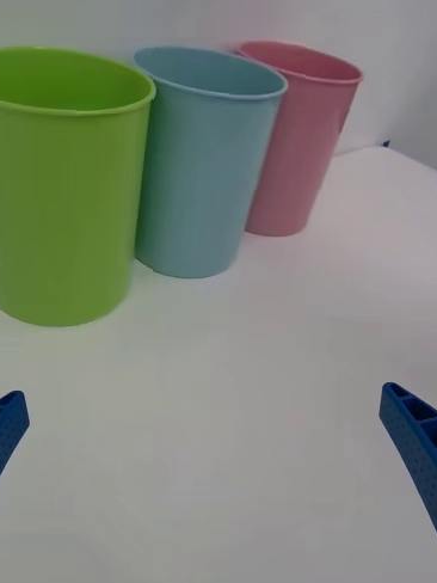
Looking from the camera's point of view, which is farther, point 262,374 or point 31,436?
point 262,374

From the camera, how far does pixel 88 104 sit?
467 millimetres

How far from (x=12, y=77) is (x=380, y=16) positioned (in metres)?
0.640

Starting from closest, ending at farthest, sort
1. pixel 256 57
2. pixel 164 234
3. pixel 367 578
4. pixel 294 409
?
pixel 367 578, pixel 294 409, pixel 164 234, pixel 256 57

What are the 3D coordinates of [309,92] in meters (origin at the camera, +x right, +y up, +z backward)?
(0.105, 0.230, -0.532)

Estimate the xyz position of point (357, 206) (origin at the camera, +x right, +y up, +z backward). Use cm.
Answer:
(23.5, 14.5, -79.3)

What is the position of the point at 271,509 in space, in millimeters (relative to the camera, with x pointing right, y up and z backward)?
(39, -162, -356)

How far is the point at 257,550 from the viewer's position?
0.332m

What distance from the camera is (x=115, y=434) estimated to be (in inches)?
15.12

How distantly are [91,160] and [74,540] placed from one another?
0.891 feet

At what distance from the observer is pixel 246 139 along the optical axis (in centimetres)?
46.0

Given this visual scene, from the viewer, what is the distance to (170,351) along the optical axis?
0.466m

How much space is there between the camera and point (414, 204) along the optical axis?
0.834 metres

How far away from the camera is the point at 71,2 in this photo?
1.433ft

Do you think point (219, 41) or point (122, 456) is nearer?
point (122, 456)

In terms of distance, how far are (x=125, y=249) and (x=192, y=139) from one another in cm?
12.6

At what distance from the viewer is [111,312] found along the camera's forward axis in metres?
0.496

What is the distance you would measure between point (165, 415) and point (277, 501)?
0.113 metres

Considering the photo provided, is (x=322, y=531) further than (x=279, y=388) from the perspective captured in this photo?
No

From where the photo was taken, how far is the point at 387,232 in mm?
736

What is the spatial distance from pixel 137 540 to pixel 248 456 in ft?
0.352

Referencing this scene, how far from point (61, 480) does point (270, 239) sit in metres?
0.427

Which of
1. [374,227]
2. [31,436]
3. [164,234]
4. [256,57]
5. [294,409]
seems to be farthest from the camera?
[374,227]
